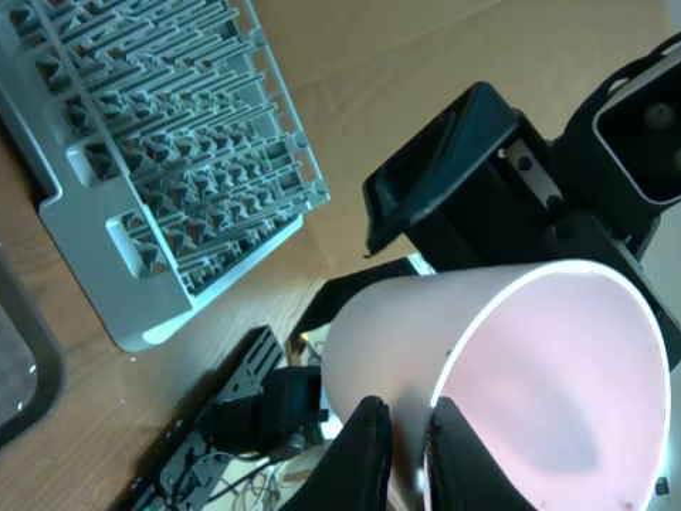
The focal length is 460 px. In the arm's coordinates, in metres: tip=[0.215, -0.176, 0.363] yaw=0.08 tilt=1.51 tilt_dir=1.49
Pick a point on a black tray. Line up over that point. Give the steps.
Black tray: at (3, 354)
Going straight down, the gripper lands at: (397, 419)
Error right in the image ≈ 0.066 m (as if seen from straight overhead; perspective puts the point's pixel left of the landing spot)
Error up in the image ≈ 0.191 m
Image right, in the arm's axes = (cos(yaw), sin(yaw)) = (cos(0.08), sin(0.08)) = (0.997, 0.080)
Image up, in the arm's axes = (-sin(yaw), cos(yaw)) = (-0.080, 0.997)
Move = error right × image right + error up × image up = 0.066 × (0.997, 0.080) + 0.191 × (-0.080, 0.997) = (0.051, 0.196) m
New position = tip + move = (0.215, -0.176) + (0.051, 0.196) = (0.266, 0.020) m
Distance to move = √(0.051² + 0.196²) = 0.203 m
Lined up to begin with (within 0.02 m)? 0.203 ≥ 0.02, so no
